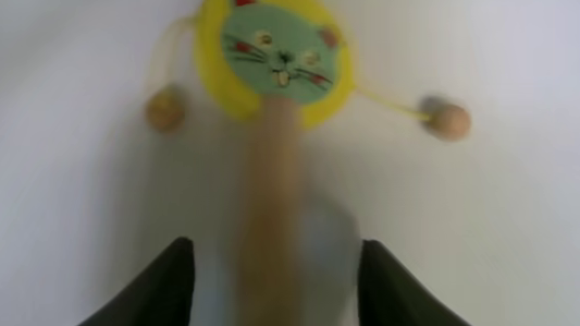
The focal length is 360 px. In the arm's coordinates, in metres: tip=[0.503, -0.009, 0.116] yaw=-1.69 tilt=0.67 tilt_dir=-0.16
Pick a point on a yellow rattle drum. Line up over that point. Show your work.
Yellow rattle drum: pixel (276, 46)
Spot straight below the gripper: (252, 239)
Offset right in the picture ≈ 0.006 m
Offset up in the picture ≈ 0.060 m
Picture right, in the arm's axes = (cos(yaw), sin(yaw)) = (cos(-1.69), sin(-1.69)) = (-0.119, -0.993)
Picture up, in the arm's axes = (-sin(yaw), cos(yaw)) = (0.993, -0.119)
Move = offset right × picture right + offset up × picture up = 0.006 × (-0.119, -0.993) + 0.060 × (0.993, -0.119) = (0.059, -0.013) m
Goal = tip + move = (0.503, -0.009) + (0.059, -0.013) = (0.562, -0.022) m
Distance to move = √(0.059² + (-0.013)²) = 0.060 m
Lined up to begin with (within 0.02 m)? 0.060 ≥ 0.02, so no
